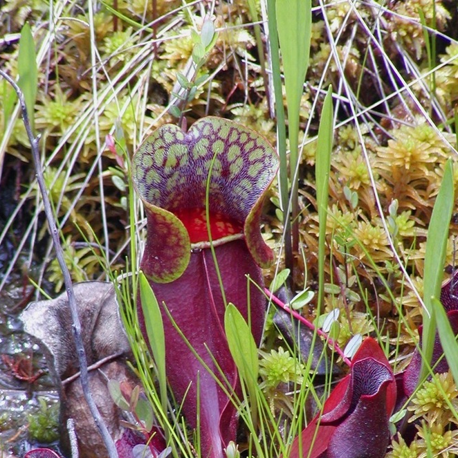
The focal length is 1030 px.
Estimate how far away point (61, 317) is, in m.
0.430
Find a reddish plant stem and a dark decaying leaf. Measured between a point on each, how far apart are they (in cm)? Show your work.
Reddish plant stem: at (308, 324), depth ≈ 44.1 cm
Dark decaying leaf: at (96, 349), depth ≈ 44.1 cm
Offset across the image ≈ 9.1 cm
Depth offset = 44.1 - 44.1 = 0.0 cm
Straight-line distance = √(offset across the image² + depth offset²) = √(9.1² + 0.0²) = 9.1 cm
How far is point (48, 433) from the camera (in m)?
0.459
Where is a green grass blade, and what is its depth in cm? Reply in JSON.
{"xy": [322, 188], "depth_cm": 40.2}
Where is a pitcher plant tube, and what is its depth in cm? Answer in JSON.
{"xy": [203, 261], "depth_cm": 41.6}
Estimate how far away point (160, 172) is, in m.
0.414
